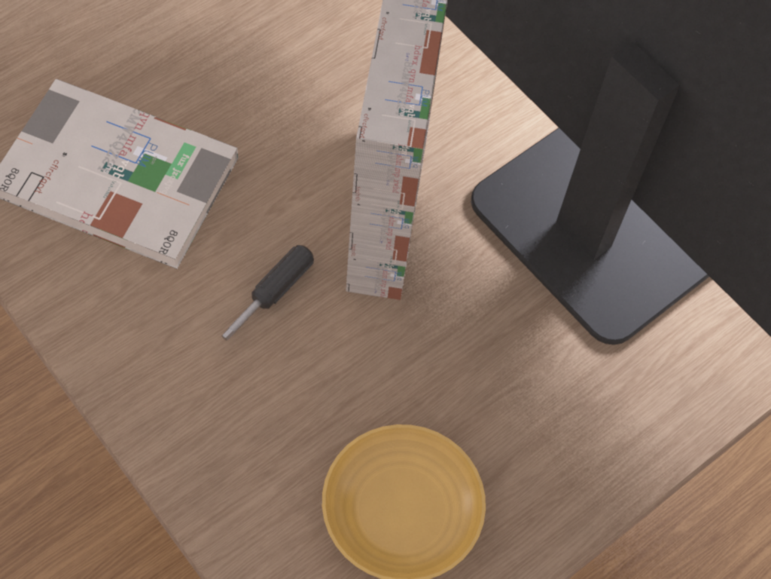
**Question:** Depth-wise, the monitor at (641, 140) or the book at (115, 173): which comes first? Format: JSON
**Answer:** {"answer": "monitor"}

**Question:** The book at (115, 173) from the monitor at (641, 140), distance? Give it in cm. Format: JSON
**Answer:** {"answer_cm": 52}

**Question:** distance camera the bowl at (403, 503)
Give it in cm. Format: JSON
**Answer:** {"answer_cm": 121}

**Question:** Determine the distance from the box at (392, 144) to the bowl at (403, 503). Give it in cm. Format: JSON
**Answer:** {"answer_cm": 34}

